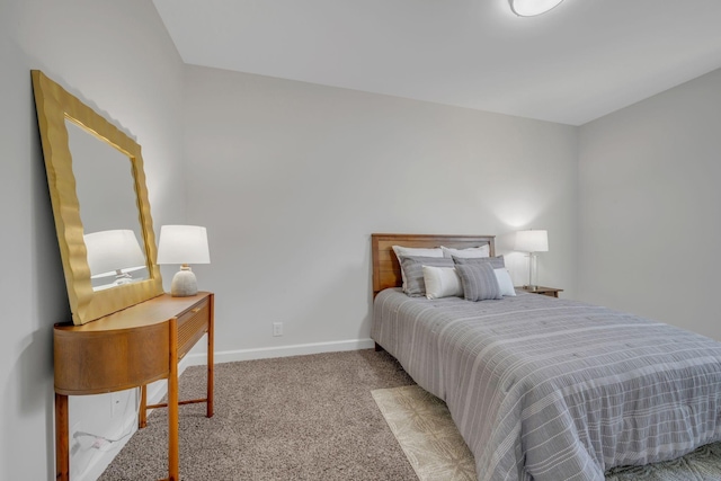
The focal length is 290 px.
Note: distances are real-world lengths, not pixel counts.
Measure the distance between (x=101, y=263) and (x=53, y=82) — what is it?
0.71 meters

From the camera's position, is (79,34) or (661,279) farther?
(661,279)

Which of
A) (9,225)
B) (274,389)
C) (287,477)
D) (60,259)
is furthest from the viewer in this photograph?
(274,389)

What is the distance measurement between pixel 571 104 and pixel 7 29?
14.0 feet

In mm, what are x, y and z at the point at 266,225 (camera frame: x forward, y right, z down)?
(2686, -880, -137)

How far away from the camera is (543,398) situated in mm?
1103

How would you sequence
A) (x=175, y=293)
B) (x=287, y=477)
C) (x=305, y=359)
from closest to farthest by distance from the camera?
1. (x=287, y=477)
2. (x=175, y=293)
3. (x=305, y=359)

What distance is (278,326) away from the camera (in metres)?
2.69

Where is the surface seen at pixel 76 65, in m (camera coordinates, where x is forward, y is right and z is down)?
(1.20, -1.19, -0.73)

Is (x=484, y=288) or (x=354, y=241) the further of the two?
(x=354, y=241)

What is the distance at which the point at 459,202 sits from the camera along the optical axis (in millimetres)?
3318

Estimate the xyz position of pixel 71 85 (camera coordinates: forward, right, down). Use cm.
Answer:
(119, -119, -64)

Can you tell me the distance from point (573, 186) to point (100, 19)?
476 centimetres

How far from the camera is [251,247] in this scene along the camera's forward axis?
8.68ft

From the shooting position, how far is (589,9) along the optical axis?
192 cm

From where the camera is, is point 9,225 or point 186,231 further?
point 186,231

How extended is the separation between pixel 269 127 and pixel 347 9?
3.90ft

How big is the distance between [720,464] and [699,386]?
444mm

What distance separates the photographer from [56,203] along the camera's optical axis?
39.9 inches

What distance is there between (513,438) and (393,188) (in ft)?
7.80

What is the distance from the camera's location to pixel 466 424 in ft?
4.59

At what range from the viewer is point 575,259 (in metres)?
3.82

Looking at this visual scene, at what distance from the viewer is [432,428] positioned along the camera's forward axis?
66.1 inches
